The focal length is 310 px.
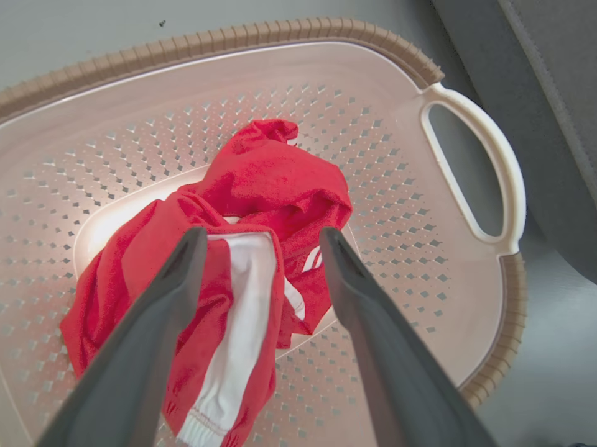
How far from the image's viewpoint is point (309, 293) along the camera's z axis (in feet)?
0.86

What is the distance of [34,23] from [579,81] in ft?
1.67

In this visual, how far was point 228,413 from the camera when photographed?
0.14m

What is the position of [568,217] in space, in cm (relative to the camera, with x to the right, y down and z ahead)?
(27.3, -0.6, 31.8)

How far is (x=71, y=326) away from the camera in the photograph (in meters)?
0.19

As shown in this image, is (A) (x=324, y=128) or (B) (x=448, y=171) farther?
(A) (x=324, y=128)

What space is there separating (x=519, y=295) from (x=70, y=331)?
0.28 m

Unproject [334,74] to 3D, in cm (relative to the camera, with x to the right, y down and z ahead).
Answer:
(2.5, -10.5, 21.2)

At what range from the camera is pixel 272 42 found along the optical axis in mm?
171

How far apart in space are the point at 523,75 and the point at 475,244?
0.680ft

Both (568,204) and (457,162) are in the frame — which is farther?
(457,162)

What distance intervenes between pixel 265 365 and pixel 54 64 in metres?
0.35

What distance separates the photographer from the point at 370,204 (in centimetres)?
28.0

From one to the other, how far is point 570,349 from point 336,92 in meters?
0.44

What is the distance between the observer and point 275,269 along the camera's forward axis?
0.15 metres

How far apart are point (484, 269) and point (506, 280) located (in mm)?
15

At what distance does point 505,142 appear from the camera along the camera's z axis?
0.17 meters

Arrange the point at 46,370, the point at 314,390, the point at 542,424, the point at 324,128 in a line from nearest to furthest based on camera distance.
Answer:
the point at 46,370
the point at 314,390
the point at 324,128
the point at 542,424

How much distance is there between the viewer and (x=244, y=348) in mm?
139

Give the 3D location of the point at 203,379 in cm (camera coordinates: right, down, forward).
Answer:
(-4.4, 7.2, 13.8)

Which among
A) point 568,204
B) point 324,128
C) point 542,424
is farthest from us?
point 542,424

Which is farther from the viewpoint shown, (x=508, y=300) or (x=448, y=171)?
(x=448, y=171)

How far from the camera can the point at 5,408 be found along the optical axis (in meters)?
0.13
